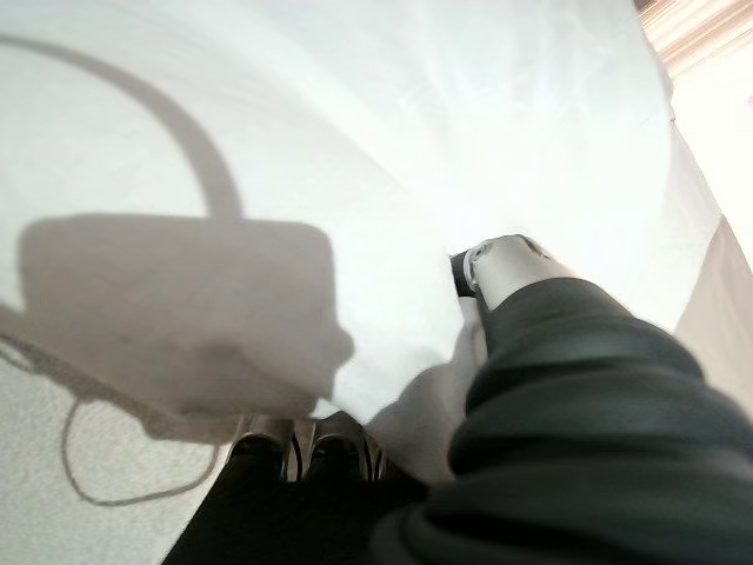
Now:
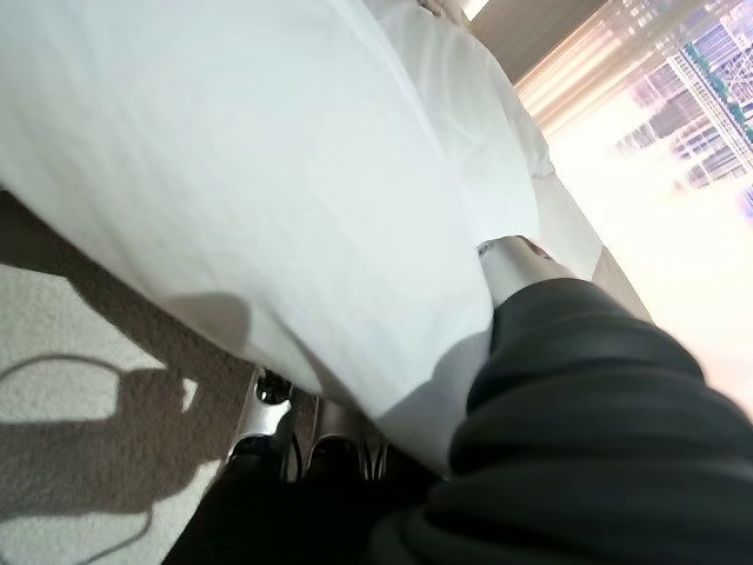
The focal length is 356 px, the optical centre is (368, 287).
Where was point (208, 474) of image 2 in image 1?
hidden
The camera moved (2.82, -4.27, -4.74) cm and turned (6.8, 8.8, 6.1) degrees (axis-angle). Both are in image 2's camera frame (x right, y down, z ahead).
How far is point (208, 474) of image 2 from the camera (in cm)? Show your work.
Same point in image 1: hidden, so can't triangulate
Estimated depth ≈ 25.4 cm
